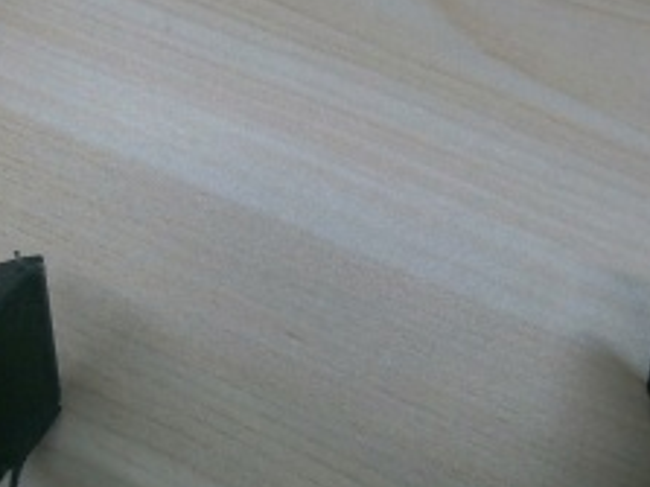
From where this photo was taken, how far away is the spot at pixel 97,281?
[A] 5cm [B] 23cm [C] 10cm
[C]
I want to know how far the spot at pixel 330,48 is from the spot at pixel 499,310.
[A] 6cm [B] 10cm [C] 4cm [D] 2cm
[A]
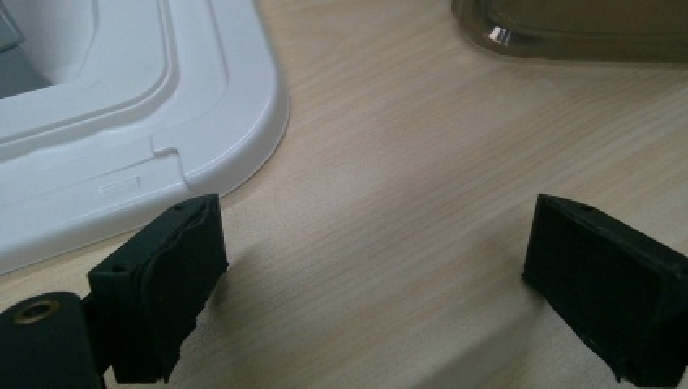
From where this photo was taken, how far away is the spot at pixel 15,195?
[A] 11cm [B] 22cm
[A]
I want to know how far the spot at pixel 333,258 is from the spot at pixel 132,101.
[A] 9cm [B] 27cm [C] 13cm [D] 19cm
[A]
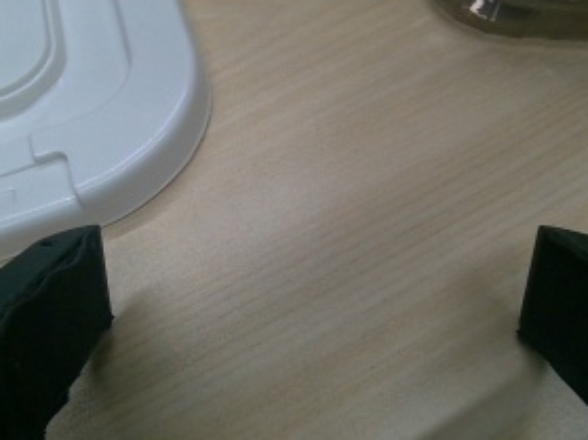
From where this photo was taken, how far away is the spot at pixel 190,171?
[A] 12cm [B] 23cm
[A]
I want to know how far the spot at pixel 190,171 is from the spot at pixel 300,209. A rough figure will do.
3cm
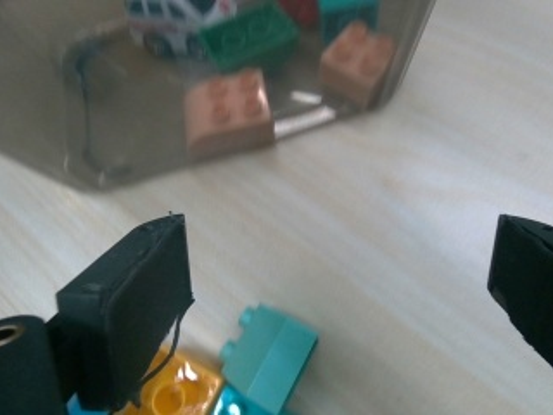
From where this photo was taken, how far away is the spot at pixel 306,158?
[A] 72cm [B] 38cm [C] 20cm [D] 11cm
[C]
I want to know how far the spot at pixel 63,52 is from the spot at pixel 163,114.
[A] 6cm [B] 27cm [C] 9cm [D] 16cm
[C]
